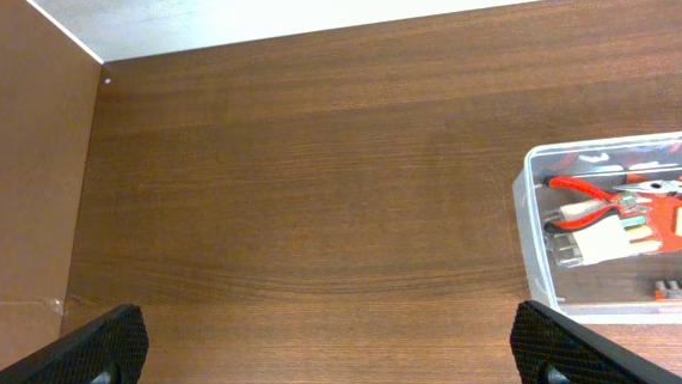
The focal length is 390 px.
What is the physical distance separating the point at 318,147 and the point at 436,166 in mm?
173

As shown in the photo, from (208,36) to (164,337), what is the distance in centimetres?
47.5

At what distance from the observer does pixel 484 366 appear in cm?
46.8

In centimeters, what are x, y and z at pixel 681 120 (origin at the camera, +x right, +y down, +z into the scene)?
(44.3, -9.4, 50.9)

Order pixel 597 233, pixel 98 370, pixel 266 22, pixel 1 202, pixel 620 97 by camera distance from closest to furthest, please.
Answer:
pixel 98 370
pixel 597 233
pixel 1 202
pixel 620 97
pixel 266 22

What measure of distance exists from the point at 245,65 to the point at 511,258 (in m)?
0.50

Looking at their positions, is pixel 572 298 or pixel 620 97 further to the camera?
pixel 620 97

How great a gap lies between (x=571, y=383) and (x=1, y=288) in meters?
0.64

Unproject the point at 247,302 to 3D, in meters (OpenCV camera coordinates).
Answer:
(-0.128, 0.151, 0.533)

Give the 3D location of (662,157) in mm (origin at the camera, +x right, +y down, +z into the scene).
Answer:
(373, -40, 453)

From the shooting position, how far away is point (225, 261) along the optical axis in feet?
1.81

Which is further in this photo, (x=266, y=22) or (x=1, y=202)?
(x=266, y=22)

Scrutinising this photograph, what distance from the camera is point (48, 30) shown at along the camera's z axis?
57.5 cm

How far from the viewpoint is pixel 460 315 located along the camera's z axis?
48.7 cm

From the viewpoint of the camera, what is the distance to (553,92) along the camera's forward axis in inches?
21.46

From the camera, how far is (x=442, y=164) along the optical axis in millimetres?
542

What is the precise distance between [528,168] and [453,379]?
26.4 cm

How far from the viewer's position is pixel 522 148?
0.53 meters

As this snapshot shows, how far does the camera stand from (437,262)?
50.8cm

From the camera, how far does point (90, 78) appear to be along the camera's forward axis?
65.9cm

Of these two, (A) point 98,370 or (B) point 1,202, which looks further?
(B) point 1,202

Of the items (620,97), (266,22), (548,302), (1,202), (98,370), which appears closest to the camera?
(98,370)

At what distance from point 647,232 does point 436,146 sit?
0.27m
